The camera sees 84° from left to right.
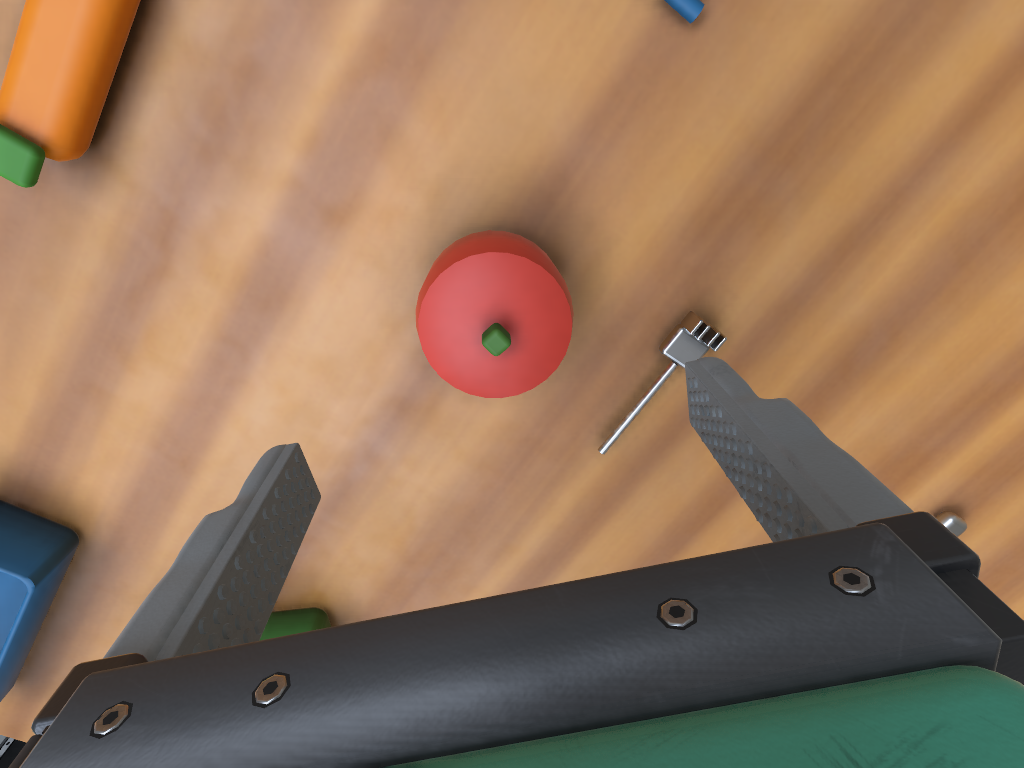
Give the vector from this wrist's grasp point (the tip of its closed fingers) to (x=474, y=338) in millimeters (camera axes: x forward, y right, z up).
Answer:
(123, -14, 37)

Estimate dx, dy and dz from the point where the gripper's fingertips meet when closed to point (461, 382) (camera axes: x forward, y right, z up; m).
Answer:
(0.139, -0.022, 0.015)

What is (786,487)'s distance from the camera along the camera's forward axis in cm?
10.5

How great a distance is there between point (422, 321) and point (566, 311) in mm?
74

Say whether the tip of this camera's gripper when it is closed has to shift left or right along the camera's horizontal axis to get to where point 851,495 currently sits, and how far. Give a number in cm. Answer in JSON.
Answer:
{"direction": "right", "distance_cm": 6.2}

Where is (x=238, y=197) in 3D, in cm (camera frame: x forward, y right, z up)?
(31.8, -15.3, 10.5)

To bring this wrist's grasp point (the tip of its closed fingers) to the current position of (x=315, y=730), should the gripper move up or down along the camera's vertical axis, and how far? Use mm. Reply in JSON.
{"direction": "down", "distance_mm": 25}

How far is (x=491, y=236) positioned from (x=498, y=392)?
8.3 cm

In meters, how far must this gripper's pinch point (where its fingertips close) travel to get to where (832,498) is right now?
0.090

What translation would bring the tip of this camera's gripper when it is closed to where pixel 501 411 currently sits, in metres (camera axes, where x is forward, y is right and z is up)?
(0.218, -0.002, -0.005)

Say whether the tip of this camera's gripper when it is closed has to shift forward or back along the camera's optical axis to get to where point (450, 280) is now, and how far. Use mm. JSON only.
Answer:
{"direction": "forward", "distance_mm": 116}

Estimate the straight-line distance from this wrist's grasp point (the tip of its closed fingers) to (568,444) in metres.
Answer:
0.238

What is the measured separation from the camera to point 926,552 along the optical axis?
0.082 meters

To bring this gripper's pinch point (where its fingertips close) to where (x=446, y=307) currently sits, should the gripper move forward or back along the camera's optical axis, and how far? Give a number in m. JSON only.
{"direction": "forward", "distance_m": 0.118}

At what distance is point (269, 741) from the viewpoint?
63mm

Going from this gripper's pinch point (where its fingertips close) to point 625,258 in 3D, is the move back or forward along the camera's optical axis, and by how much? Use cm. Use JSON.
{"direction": "forward", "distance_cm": 17.9}

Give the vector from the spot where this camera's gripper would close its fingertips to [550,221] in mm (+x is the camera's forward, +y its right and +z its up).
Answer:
(167, 27, 109)

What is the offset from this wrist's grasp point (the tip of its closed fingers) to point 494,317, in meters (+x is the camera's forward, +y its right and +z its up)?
(0.119, -0.004, 0.047)

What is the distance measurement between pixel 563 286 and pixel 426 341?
76mm

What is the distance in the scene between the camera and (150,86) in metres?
0.293
